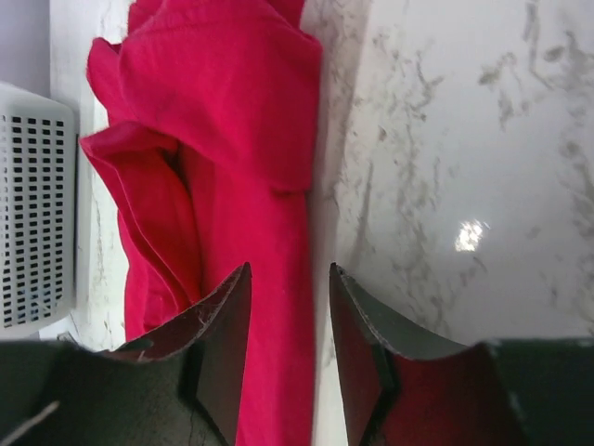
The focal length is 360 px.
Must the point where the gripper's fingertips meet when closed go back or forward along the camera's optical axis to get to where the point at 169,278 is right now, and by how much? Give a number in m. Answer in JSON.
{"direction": "forward", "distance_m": 0.048}

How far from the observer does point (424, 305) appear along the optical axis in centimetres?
12.6

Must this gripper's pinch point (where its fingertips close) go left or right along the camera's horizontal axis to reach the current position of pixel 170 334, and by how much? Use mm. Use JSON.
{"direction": "left", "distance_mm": 26}

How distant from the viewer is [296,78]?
0.142 metres

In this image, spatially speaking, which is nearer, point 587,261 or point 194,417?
point 194,417

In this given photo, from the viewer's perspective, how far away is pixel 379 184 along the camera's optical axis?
137 millimetres

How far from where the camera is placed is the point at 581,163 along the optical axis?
0.093 metres

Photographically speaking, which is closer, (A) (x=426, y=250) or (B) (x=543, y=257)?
(B) (x=543, y=257)

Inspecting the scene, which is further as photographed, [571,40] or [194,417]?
[571,40]

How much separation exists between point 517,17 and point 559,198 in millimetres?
52

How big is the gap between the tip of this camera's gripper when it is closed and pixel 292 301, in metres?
0.015

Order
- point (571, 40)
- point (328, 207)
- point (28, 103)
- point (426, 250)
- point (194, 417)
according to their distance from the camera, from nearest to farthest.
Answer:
point (194, 417) < point (571, 40) < point (426, 250) < point (328, 207) < point (28, 103)

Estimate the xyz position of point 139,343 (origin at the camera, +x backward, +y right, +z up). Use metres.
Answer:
(-0.074, -0.032, -0.025)

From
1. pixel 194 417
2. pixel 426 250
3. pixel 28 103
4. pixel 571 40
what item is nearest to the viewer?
pixel 194 417

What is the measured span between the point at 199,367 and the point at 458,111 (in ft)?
0.344

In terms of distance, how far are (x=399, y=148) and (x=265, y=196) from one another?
0.057 metres

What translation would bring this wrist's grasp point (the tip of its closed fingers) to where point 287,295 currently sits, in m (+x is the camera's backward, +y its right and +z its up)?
(-0.007, -0.002, -0.010)

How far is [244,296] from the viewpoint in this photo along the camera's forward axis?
12.7 cm

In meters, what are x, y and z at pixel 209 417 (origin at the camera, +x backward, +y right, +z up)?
(-0.074, -0.018, -0.040)

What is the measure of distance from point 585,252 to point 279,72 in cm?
11.3

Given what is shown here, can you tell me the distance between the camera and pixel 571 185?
0.095 meters

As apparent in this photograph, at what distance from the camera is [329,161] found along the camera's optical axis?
0.505 feet

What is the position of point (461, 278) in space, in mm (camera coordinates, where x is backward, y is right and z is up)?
(-117, 54, -18)

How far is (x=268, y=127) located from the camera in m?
0.139

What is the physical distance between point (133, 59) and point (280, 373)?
0.526ft

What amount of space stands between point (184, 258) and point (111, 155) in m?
0.063

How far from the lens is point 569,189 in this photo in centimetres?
9.5
